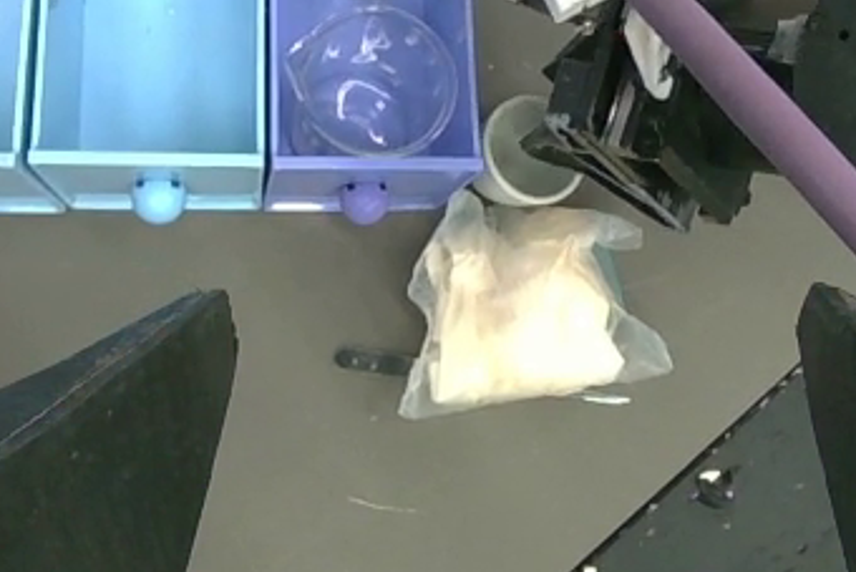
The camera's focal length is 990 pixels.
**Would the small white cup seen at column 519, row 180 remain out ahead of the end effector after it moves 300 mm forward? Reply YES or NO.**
NO

